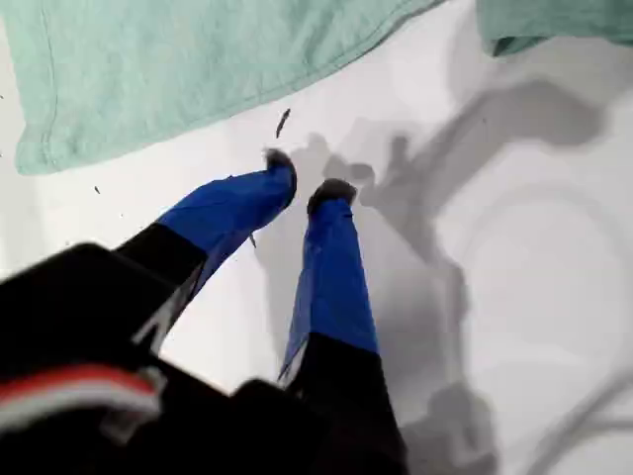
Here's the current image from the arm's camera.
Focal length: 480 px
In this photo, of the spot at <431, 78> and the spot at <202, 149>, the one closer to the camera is the spot at <431, 78>.
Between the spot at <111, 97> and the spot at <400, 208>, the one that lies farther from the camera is the spot at <111, 97>.
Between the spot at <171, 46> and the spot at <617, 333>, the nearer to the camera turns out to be the spot at <617, 333>.
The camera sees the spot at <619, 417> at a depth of 17 cm.
